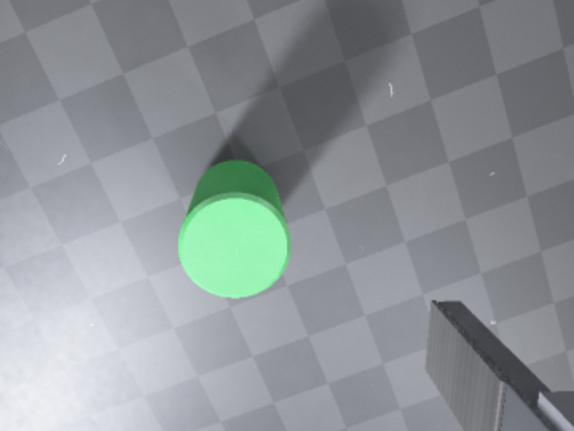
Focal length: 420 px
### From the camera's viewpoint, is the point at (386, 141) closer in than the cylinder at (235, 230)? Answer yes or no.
no

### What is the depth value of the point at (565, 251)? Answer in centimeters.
The point at (565, 251) sits about 19.4 cm away.

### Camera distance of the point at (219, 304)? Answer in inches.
It's roughly 7.2 in from the lens.

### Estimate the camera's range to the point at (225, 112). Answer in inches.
Roughly 6.1 in.

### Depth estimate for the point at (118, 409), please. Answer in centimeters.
Roughly 19.6 cm.

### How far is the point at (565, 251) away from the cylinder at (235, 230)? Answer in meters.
About 0.150 m apart.

